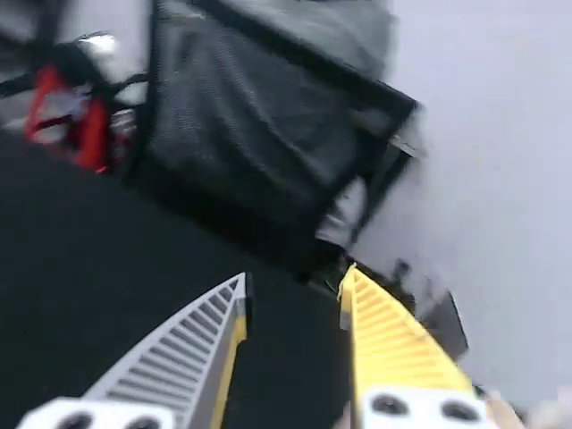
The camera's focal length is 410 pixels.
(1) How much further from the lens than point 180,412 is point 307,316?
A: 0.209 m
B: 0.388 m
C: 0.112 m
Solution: B: 0.388 m
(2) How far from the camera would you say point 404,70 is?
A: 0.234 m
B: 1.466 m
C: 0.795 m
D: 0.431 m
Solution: B: 1.466 m
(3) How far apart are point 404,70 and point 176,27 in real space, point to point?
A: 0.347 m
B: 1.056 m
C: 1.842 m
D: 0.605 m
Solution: B: 1.056 m
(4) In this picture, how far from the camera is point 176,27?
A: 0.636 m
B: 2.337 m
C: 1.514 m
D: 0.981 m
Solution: A: 0.636 m
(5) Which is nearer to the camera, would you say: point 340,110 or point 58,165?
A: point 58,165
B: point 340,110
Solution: A: point 58,165
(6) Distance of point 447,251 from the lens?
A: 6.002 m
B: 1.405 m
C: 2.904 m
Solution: B: 1.405 m
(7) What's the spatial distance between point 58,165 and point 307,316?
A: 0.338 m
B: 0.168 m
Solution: A: 0.338 m
